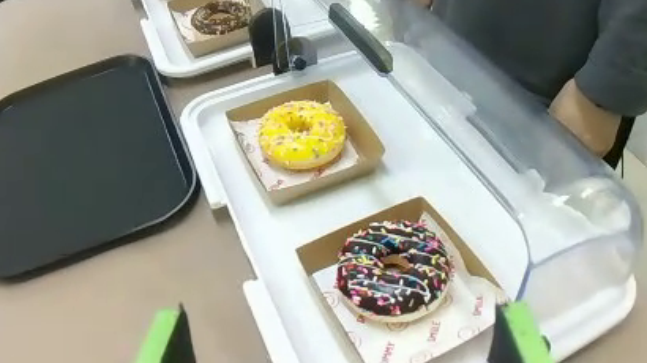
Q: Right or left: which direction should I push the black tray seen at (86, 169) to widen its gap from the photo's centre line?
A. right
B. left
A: B
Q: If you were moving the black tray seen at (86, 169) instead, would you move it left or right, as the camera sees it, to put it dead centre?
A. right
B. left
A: A
